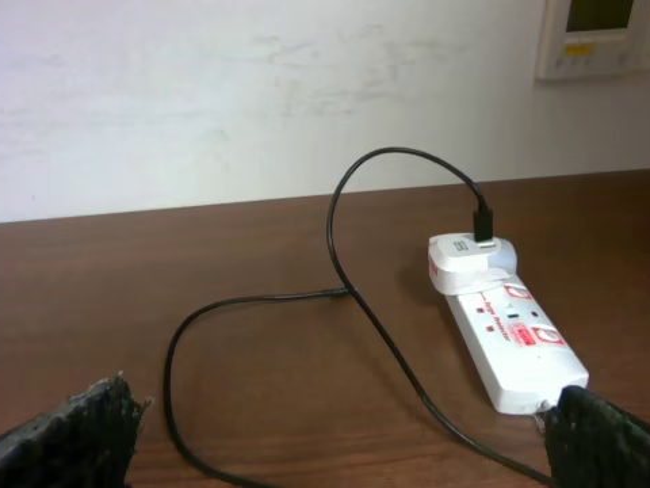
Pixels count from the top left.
dist point (597, 106) to the white adapter at (471, 258)?
Roughly 39.8 cm.

What's the depth of the white adapter at (471, 258) in this frame?
Roughly 35.4 cm.

distance from camera to point (584, 376)?
Roughly 28.3 cm.

How far does the camera sit from point (134, 136)?
Roughly 57.5 cm.

In this picture, how far from the camera is point (417, 33)?
Roughly 53.0 cm.

What is the depth value of point (214, 50)?
Roughly 53.0 cm.

How far back from the lens is point (118, 366)?
Roughly 35.8 cm.

